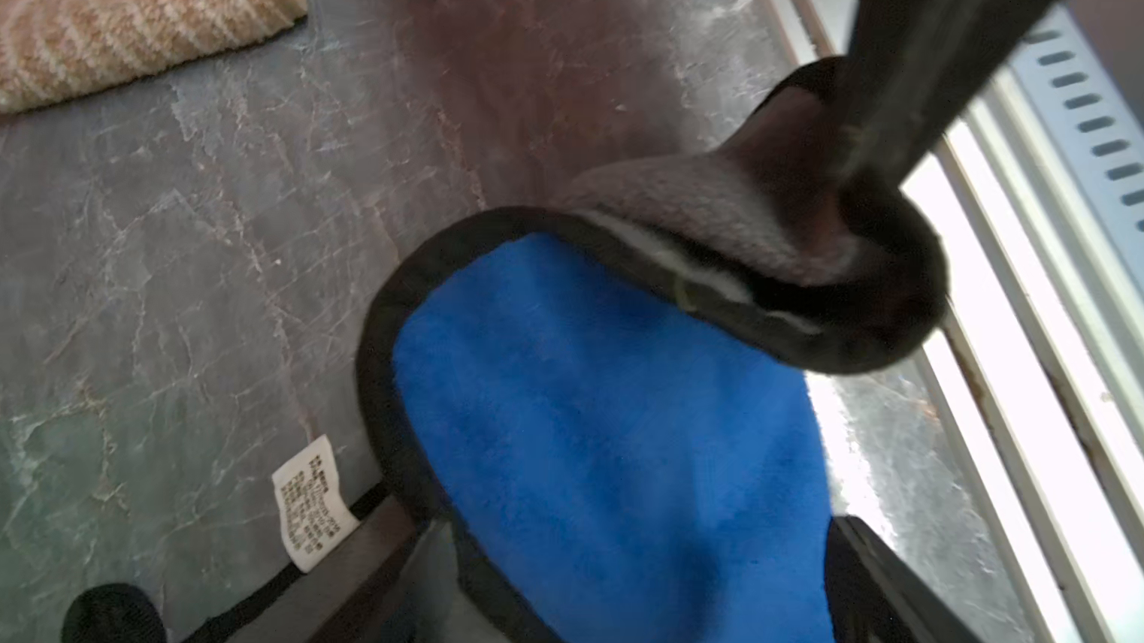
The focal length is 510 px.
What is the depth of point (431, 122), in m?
0.214
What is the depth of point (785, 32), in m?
0.229
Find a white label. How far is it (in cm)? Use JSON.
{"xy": [316, 521], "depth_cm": 16.9}
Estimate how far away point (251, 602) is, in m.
0.162
